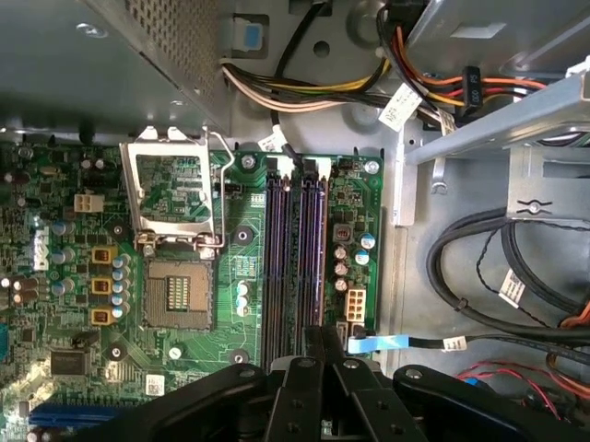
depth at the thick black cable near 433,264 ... 0.224 metres
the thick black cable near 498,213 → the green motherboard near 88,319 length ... 0.255 metres
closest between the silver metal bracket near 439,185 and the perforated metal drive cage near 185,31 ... The perforated metal drive cage
